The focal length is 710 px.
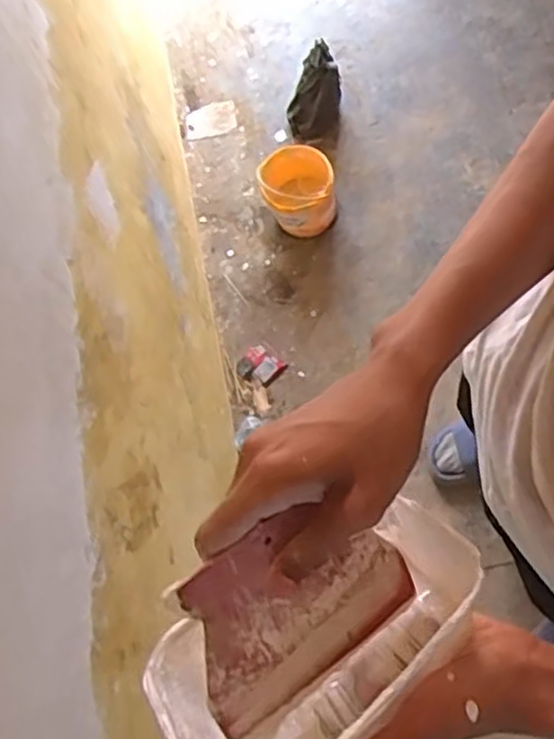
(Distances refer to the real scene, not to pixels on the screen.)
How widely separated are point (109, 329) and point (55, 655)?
409 mm

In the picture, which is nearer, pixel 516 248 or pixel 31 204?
pixel 516 248

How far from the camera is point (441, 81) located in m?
1.657

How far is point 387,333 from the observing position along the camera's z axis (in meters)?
0.391

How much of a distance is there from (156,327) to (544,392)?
2.693ft

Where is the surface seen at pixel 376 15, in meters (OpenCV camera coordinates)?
(0.267, -0.940, 1.756)

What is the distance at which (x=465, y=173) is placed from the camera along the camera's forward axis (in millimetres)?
1589

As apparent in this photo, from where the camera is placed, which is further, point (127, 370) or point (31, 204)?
point (127, 370)

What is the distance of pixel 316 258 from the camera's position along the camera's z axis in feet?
5.300

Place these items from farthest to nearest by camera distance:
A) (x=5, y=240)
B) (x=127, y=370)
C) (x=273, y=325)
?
(x=273, y=325)
(x=127, y=370)
(x=5, y=240)

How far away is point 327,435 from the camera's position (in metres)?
0.360

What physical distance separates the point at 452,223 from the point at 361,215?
0.707ft

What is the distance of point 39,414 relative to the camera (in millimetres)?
751

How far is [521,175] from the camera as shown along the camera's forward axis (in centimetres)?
38.9

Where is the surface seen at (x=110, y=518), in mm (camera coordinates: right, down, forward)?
(-173, 155, 844)

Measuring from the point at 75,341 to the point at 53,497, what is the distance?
19.5 centimetres

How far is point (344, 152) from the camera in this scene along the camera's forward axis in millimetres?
1638

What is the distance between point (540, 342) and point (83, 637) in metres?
0.518

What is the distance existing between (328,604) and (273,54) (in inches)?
64.31

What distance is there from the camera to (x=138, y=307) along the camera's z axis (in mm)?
1096

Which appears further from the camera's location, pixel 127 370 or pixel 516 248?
pixel 127 370

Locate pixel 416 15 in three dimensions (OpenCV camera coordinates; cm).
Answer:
(36.8, -92.9, 172.0)

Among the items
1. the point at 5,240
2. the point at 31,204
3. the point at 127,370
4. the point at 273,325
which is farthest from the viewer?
the point at 273,325
